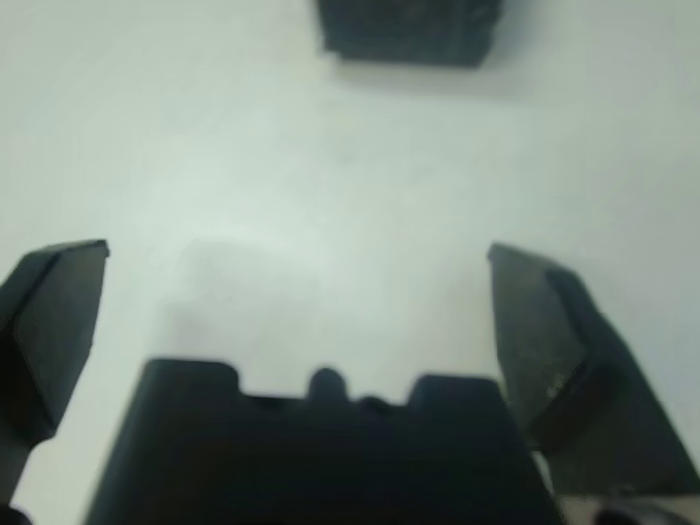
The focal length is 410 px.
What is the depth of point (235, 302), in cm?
13.1
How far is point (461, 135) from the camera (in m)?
0.13
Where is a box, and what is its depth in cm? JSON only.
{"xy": [410, 4], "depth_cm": 12.2}
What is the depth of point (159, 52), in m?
0.16
